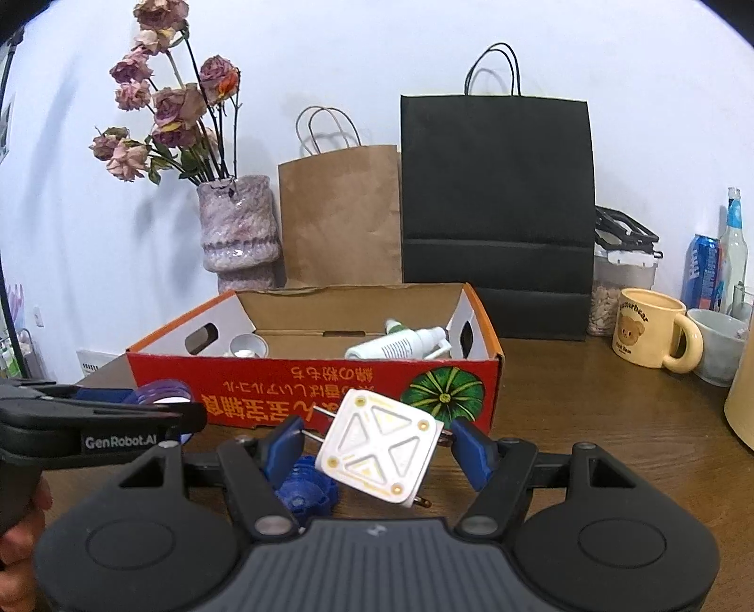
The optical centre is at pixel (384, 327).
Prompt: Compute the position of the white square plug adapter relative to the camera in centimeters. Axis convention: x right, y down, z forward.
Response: (0.0, 3.8, 12.1)

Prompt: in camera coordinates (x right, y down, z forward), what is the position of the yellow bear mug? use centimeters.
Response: (31.7, -1.0, 31.6)

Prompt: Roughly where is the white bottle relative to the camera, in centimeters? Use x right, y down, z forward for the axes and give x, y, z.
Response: (1.7, 0.4, 26.1)

